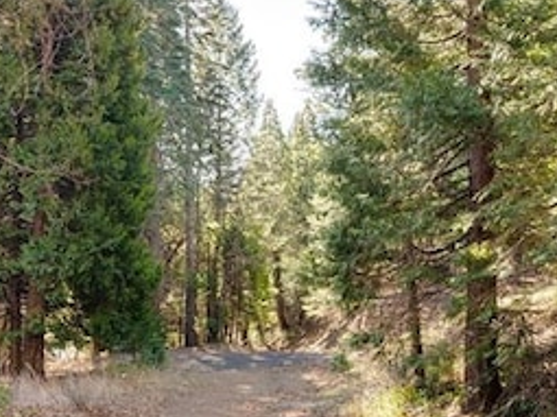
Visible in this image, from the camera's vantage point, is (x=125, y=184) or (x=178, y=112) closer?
(x=125, y=184)

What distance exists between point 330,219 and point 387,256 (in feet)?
3.36

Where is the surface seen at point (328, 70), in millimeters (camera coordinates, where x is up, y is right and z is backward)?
(2033, 708, -10383)

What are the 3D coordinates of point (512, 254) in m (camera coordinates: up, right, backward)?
(-0.55, 2.67, -8.20)

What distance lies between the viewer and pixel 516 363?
850cm

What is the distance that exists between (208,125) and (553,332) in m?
20.9

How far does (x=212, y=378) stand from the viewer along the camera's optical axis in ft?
52.0

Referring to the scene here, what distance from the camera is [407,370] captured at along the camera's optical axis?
1117 cm

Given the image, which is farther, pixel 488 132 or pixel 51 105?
pixel 51 105

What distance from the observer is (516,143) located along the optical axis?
26.0ft

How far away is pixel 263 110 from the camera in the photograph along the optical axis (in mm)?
40396

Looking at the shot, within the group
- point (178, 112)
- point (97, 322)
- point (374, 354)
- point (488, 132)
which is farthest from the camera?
point (178, 112)

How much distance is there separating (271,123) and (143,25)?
24949 millimetres

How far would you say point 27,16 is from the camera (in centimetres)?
579

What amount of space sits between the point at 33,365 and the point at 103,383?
2469 millimetres

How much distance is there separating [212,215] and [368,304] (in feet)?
76.8

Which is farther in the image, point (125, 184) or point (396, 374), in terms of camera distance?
point (125, 184)

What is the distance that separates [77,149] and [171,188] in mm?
12093

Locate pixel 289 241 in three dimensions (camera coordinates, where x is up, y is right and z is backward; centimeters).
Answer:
(-139, 37, -2857)

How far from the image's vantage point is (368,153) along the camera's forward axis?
10.0 m

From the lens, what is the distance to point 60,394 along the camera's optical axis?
9.43 meters

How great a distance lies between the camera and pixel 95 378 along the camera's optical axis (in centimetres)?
1172

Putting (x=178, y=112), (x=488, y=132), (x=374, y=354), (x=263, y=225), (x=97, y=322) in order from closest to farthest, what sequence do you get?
(x=488, y=132), (x=374, y=354), (x=97, y=322), (x=178, y=112), (x=263, y=225)
